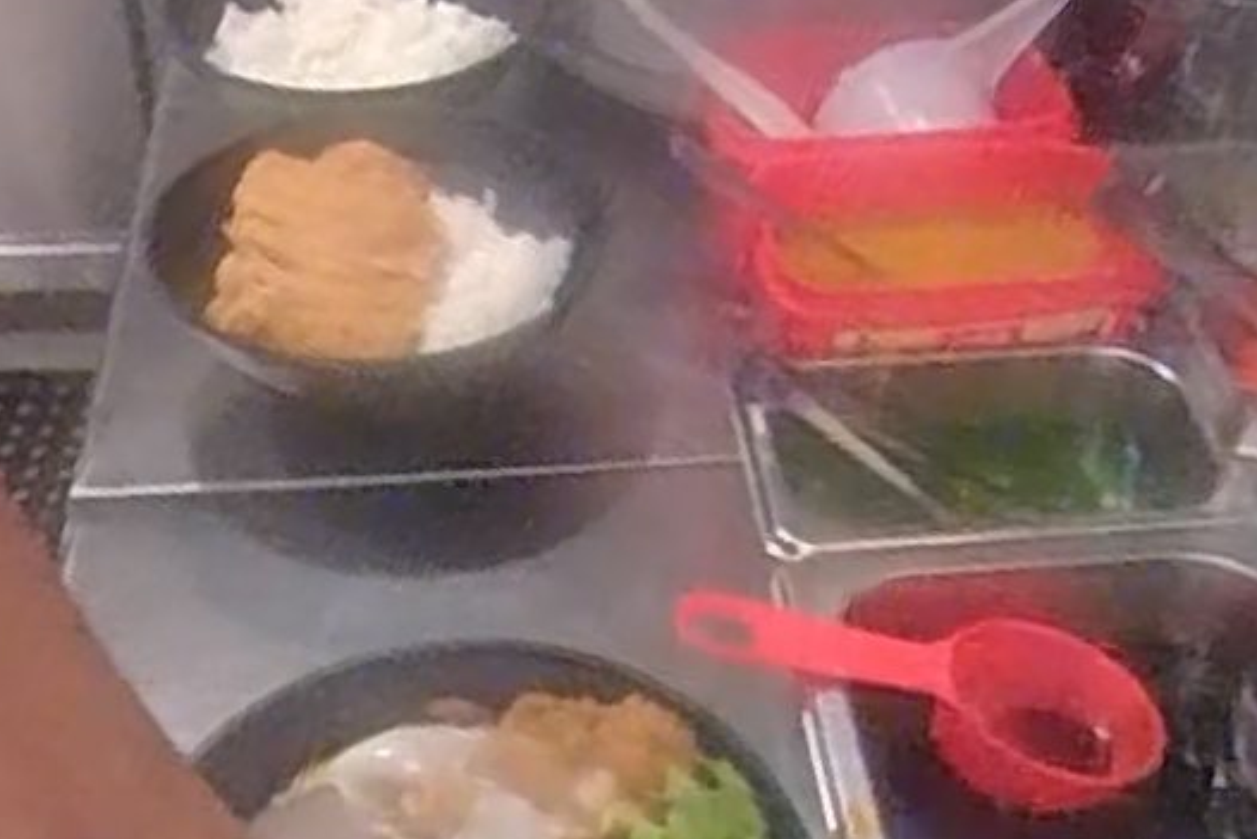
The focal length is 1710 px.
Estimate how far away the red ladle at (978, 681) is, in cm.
53.0
